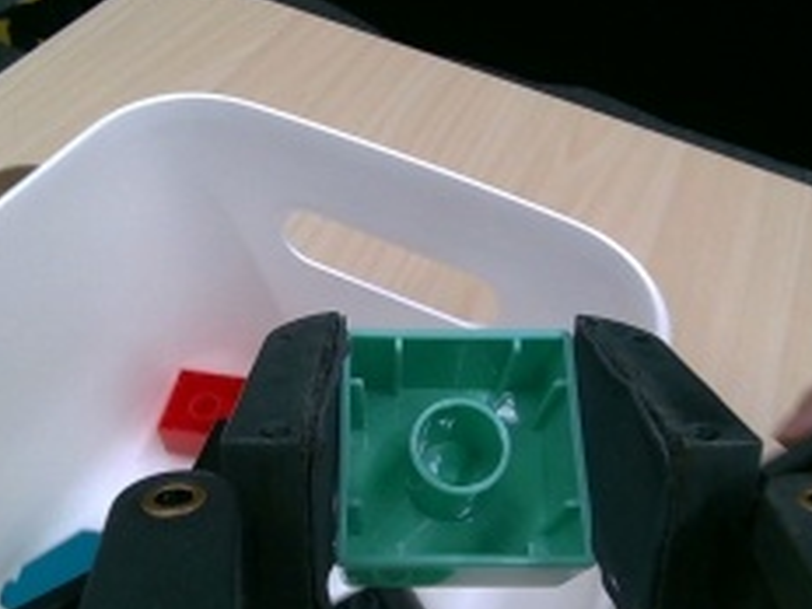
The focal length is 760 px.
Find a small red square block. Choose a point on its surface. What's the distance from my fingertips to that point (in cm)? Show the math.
Where the fingertips would meet: pixel (459, 393), depth ~ 11.4 cm
Small red square block: pixel (201, 397), depth ~ 31.4 cm
Ahead = object depth - fingertip depth = 31.4 - 11.4 = 20.0 cm
Right of the fingertips ~ -9.0 cm
Down from the fingertips ~ 1.5 cm
Distance = sqrt(ahead**2 + right**2 + down**2) = sqrt(20.0**2 + (-9.0)**2 + 1.5**2) = 22.0 cm
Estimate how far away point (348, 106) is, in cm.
48.7
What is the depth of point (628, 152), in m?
0.487
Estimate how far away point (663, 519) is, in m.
0.074
